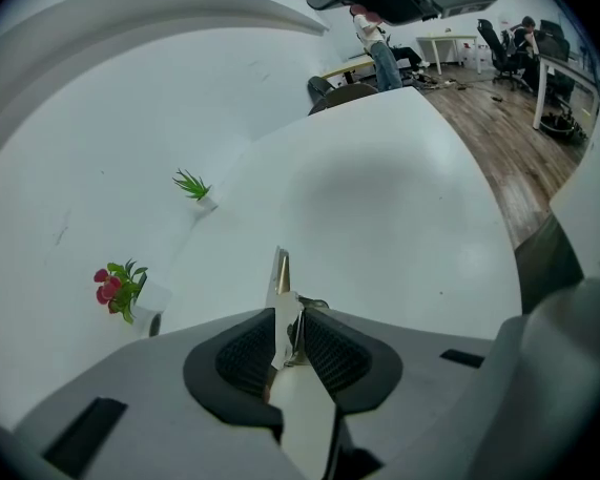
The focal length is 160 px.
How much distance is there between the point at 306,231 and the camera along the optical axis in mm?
210

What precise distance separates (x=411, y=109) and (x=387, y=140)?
143mm

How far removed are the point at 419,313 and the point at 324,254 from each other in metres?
0.111

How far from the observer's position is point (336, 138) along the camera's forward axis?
30.1 cm

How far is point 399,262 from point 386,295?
0.114 ft

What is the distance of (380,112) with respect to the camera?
0.928ft

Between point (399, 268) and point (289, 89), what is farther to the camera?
point (289, 89)

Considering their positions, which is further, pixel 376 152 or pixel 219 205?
pixel 219 205

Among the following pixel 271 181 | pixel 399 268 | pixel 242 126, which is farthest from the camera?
pixel 242 126

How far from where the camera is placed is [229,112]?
48.9 centimetres

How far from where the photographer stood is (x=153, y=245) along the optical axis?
325 millimetres

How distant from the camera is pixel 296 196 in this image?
25.7cm

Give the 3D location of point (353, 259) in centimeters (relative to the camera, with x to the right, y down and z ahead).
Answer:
(5.6, 2.1, 16.2)

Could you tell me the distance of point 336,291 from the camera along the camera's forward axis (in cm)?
15.3

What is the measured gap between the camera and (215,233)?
0.321 meters

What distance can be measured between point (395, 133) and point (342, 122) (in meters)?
0.159

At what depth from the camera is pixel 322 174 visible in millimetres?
258

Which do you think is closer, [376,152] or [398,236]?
[398,236]

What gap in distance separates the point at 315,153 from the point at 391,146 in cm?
14.7

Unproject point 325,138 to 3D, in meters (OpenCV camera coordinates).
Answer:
(0.060, -0.232, 0.322)

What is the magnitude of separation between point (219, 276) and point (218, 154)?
0.458 meters

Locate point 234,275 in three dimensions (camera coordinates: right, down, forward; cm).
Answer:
(-9.9, 5.6, 22.9)

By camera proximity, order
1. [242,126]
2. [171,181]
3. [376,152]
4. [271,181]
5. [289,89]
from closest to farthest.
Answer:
[376,152]
[271,181]
[171,181]
[242,126]
[289,89]
